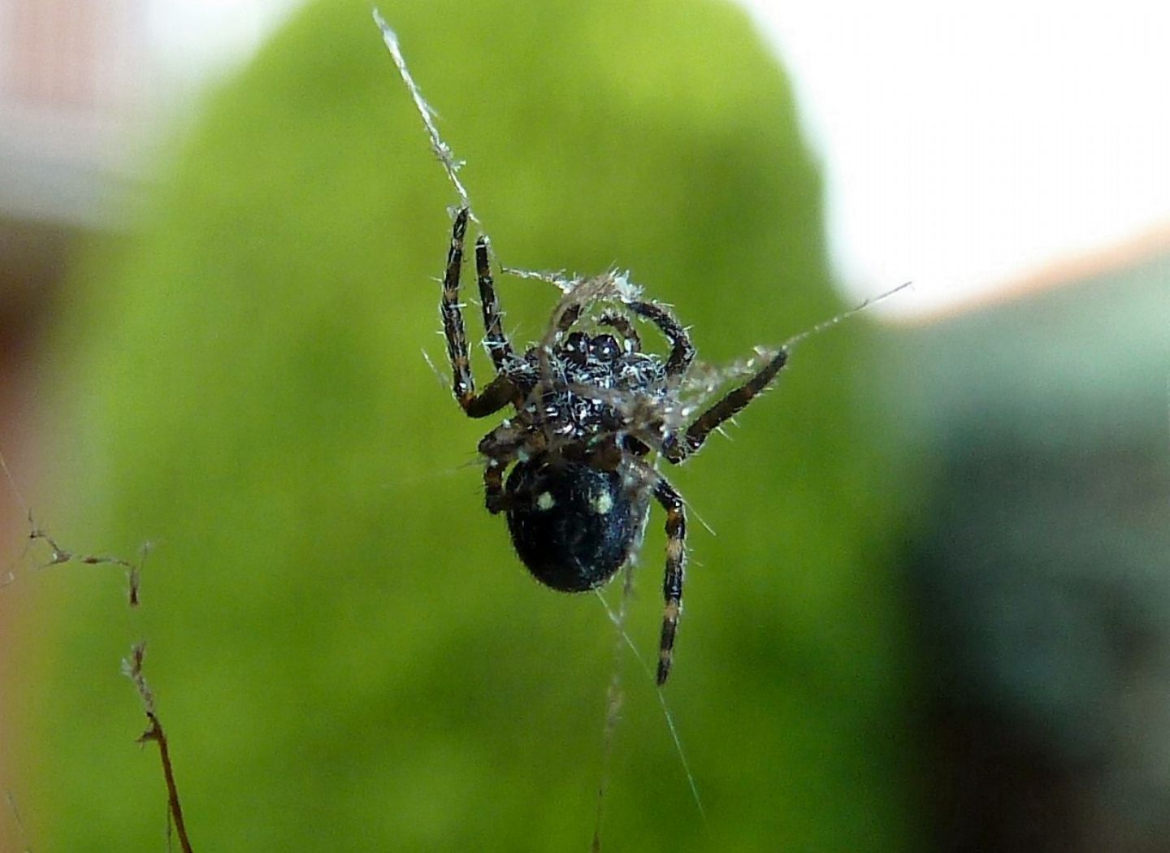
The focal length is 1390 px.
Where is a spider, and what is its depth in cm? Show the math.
Pixel: (587, 430)
Edge pixels: (467, 210), (667, 677)
Size in the image = √((667 − 467)² + (677 − 210)²) = 508 px
Actual size ≈ 1.9 cm
Depth = focal length × actual size ÷ size in the image = 1390 × 1.9 ÷ 508 = 5.2 cm
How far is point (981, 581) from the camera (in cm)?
7.7
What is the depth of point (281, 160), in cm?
7.6
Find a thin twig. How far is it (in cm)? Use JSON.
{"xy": [157, 738], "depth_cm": 4.9}
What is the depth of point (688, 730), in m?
0.073
